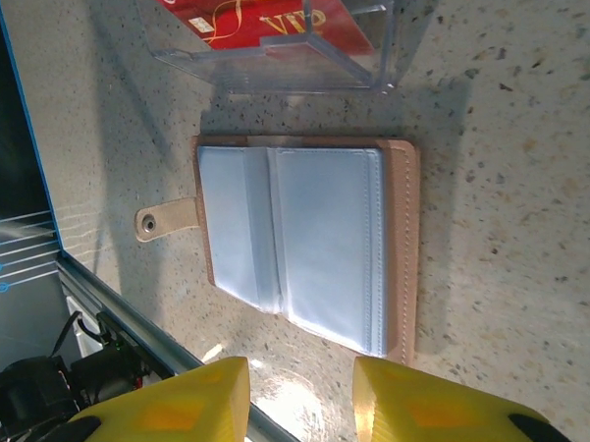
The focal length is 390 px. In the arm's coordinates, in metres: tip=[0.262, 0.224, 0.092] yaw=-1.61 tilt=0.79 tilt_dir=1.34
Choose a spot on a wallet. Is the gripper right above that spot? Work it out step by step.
Wallet: at (307, 219)
Going straight down, the gripper lands at: (451, 270)
Gap right in the picture ≈ -0.066 m
Gap up in the picture ≈ 0.009 m
Picture right, in the arm's axes = (cos(yaw), sin(yaw)) = (cos(-1.61), sin(-1.61)) = (-0.039, -0.999)
Picture up, in the arm's axes = (-sin(yaw), cos(yaw)) = (0.999, -0.039)
Move = gap right · picture right + gap up · picture up = -0.066 · (-0.039, -0.999) + 0.009 · (0.999, -0.039) = (0.012, 0.066) m
Goal = tip + move = (0.262, 0.224) + (0.012, 0.066) = (0.274, 0.290) m
Length of the move = √(0.012² + 0.066²) = 0.067 m
Lined up (within 0.02 m)? 0.067 ≥ 0.02, so no
